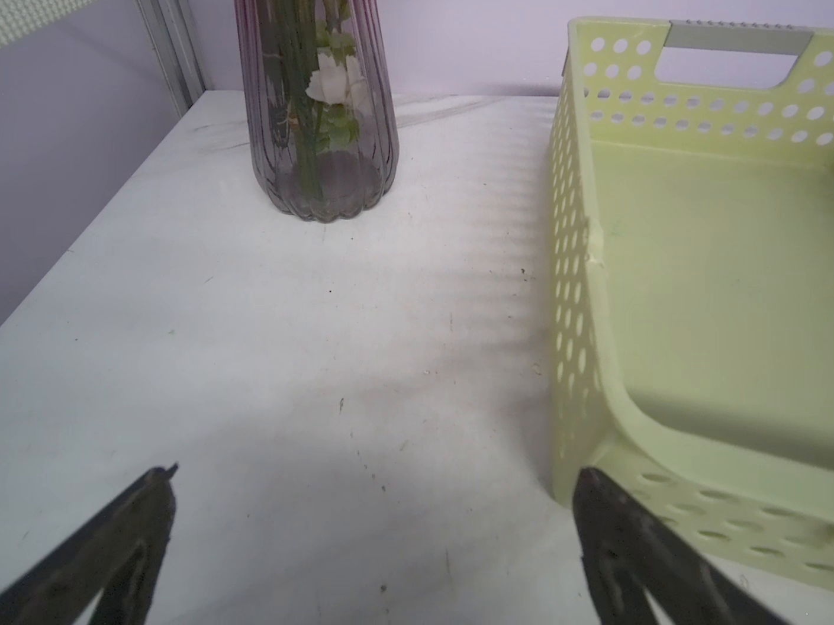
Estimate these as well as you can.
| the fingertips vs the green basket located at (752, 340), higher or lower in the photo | Lower |
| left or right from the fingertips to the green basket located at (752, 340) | Right |
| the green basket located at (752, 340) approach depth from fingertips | 9.6 centimetres |
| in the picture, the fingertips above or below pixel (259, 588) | Above |
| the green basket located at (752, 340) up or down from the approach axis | Down |
